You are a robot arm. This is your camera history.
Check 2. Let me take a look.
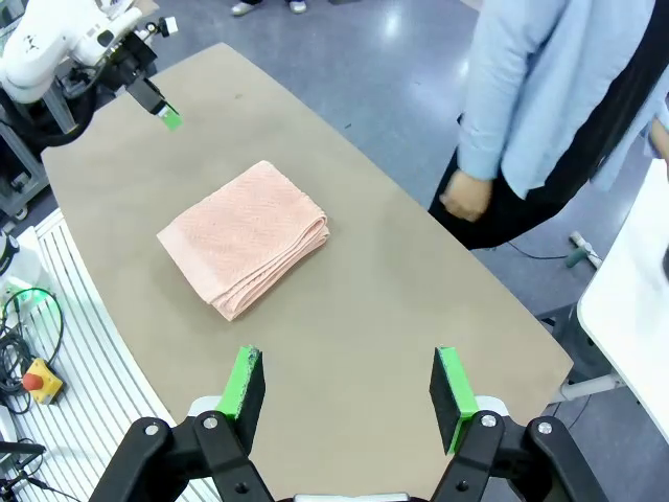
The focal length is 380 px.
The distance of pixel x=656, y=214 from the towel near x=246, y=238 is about 109.0 cm.
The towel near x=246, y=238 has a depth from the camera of 62.6 cm.
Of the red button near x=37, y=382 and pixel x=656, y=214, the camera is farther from pixel x=656, y=214.
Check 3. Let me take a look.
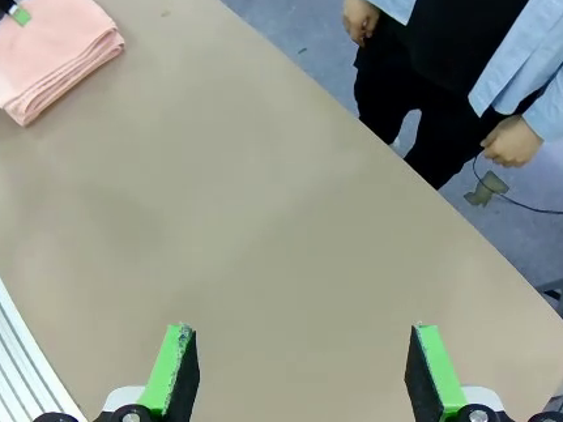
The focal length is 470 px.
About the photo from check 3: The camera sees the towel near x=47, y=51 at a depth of 71.2 cm.
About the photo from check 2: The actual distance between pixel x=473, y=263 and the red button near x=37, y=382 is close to 92.7 cm.
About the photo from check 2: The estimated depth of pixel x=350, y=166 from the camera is 76.0 cm.
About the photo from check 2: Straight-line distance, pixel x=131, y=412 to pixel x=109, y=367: 11.2 cm.
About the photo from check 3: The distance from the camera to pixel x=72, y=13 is 74.5 cm.
